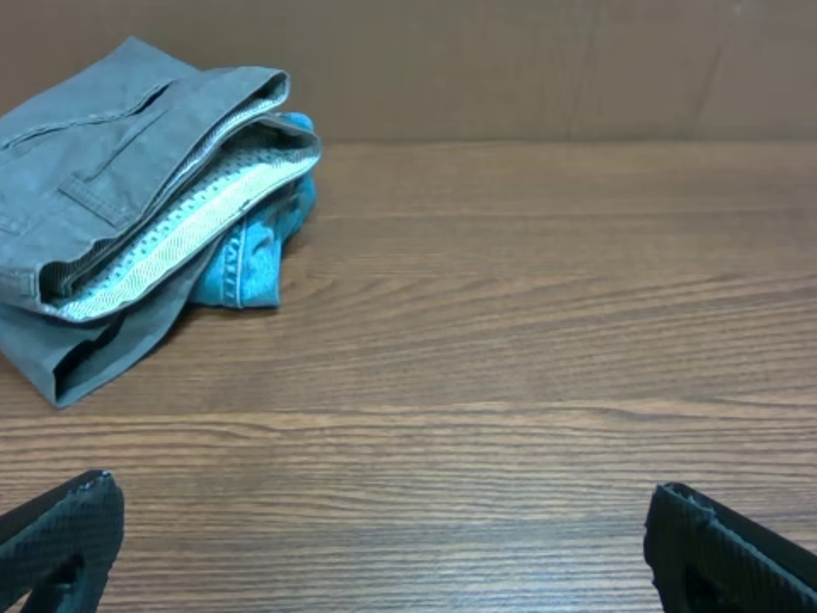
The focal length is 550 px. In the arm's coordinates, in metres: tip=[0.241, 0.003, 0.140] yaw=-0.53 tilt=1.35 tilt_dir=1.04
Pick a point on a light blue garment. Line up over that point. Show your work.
Light blue garment: at (240, 280)
Spot straight below the gripper: below the picture
Offset right in the picture ≈ -0.094 m
Offset up in the picture ≈ 0.240 m
Picture right, in the arm's axes = (cos(yaw), sin(yaw)) = (cos(-0.53), sin(-0.53)) = (0.863, -0.506)
Picture up, in the arm's axes = (-sin(yaw), cos(yaw)) = (0.506, 0.863)
Move = offset right × picture right + offset up × picture up = -0.094 × (0.863, -0.506) + 0.240 × (0.506, 0.863) = (0.040, 0.255) m
Target = tip + move = (0.241, 0.003) + (0.040, 0.255) = (0.281, 0.258) m
Distance to move = √(0.040² + 0.255²) = 0.258 m
Lined up before the move (within 0.02 m)? 0.258 ≥ 0.02, so no
